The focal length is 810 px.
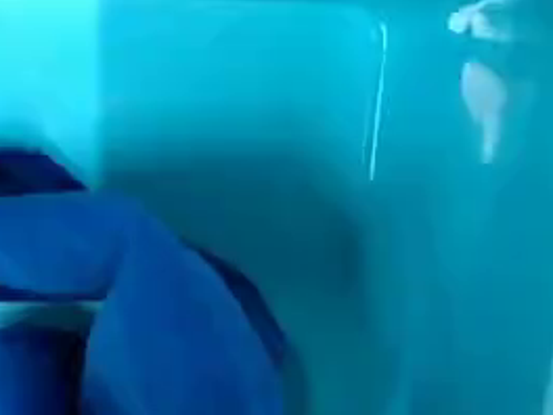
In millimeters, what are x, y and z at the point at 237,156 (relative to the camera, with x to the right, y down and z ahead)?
(-11, -13, 216)

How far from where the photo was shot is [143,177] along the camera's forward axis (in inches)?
8.43

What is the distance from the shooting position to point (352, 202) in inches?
8.79

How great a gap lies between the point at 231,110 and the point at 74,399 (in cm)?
8.4

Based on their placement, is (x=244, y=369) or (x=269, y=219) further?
(x=269, y=219)

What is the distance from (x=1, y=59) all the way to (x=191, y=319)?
89 mm

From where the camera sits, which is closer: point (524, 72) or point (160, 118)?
point (524, 72)

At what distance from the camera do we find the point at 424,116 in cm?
19.7

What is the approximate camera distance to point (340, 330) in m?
0.23

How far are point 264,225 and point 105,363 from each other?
0.241 ft

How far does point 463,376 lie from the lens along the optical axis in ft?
0.55

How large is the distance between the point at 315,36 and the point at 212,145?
0.04 meters

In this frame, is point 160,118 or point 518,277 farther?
point 160,118

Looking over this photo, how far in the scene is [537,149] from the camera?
14.4cm

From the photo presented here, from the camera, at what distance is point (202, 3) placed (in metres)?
0.21

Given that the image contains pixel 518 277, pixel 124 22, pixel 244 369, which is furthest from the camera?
pixel 124 22

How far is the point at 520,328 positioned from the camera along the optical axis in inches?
5.75

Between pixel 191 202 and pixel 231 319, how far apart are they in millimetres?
52

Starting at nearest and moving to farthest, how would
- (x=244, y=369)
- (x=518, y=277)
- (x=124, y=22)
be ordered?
(x=518, y=277) → (x=244, y=369) → (x=124, y=22)

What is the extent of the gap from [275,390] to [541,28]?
0.09m

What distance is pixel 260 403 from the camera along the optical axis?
16.8cm

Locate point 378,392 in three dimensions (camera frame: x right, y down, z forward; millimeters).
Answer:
(27, 50, 219)

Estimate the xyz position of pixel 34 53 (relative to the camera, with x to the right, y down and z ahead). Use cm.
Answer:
(-6.2, -4.0, 20.5)
